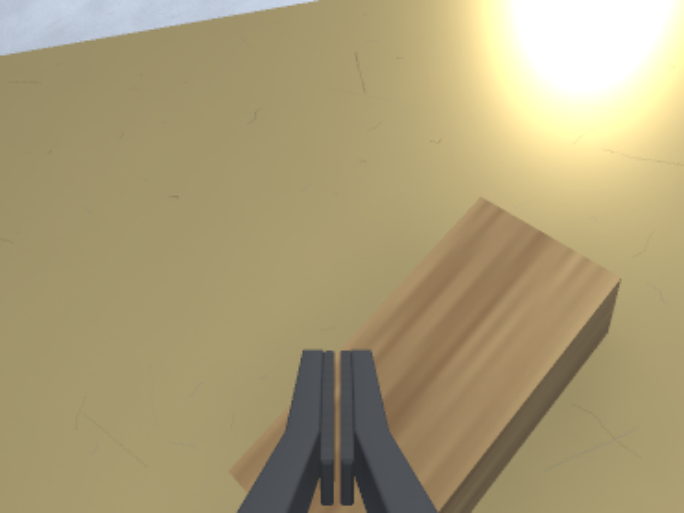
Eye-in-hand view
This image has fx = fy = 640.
Distance of the block near (456, 381) from the gripper fingertips, in cm? Answer: 2.5 centimetres
Lateral offset direction of the spot at (133, 344) relative to the TCP: left or right? Answer: left
Still short of the spot at (133, 344) after the jaws advance 3 centimetres straight ahead? Answer: yes
